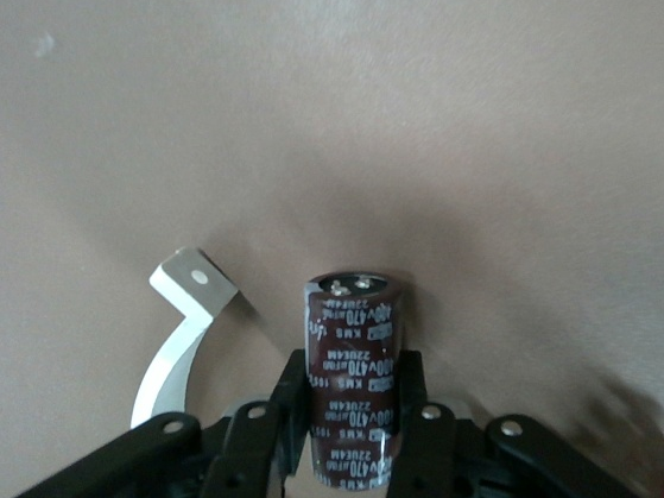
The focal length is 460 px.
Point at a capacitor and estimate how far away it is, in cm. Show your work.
Location: (352, 346)
Endpoints: (309, 380), (394, 380)
Apparent size = 394 - 309 = 85 px
True size ≈ 2.5 cm
Depth = focal length · true size / apparent size = 460 · 2.5 / 85 = 13.5 cm
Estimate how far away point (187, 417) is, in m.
0.113
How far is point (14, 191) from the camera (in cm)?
18.0
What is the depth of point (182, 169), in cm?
16.7
